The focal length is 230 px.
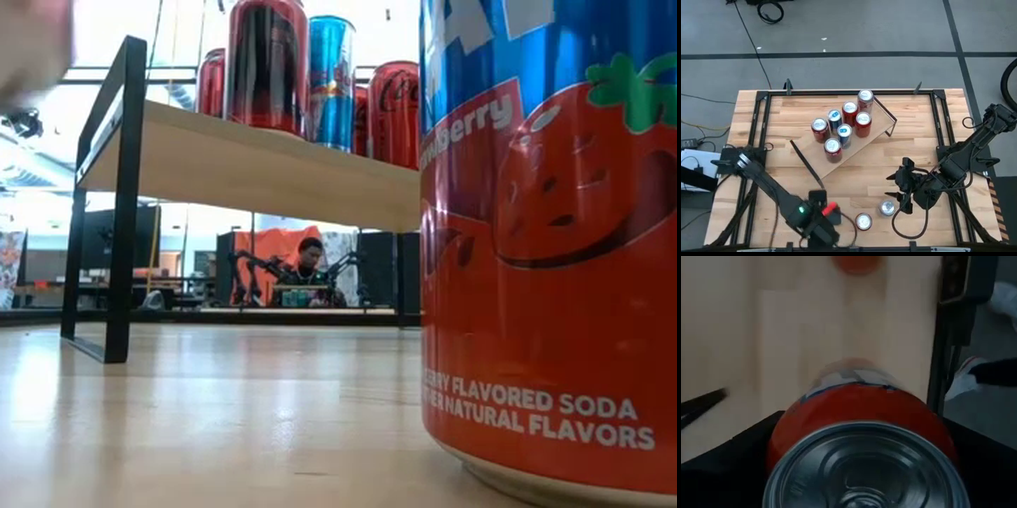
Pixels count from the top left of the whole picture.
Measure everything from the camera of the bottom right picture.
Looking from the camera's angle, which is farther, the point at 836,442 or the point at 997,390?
the point at 997,390

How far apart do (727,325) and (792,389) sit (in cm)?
10.1

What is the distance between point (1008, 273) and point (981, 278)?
3.451 ft

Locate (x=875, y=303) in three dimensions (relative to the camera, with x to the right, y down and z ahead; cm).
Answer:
(2.8, -8.4, 24.6)

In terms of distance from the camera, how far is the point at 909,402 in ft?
0.234

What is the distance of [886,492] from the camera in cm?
6.6

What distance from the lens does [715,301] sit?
23.5 centimetres

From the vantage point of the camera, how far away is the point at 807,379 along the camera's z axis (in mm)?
253

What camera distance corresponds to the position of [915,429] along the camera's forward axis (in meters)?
0.064

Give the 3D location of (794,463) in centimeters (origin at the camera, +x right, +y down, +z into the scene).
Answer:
(-1.5, 2.3, 6.2)

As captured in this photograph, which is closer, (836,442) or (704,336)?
(836,442)

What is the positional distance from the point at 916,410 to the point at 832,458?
0.095ft

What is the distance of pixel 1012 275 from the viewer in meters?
1.008

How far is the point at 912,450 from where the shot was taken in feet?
0.209

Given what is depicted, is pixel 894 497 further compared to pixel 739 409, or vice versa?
pixel 739 409

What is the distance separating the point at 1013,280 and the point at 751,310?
1.169 m

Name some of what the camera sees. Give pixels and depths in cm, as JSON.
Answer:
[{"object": "red soda can", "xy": [862, 420], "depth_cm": 6.1}]

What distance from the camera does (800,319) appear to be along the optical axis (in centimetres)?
24.4
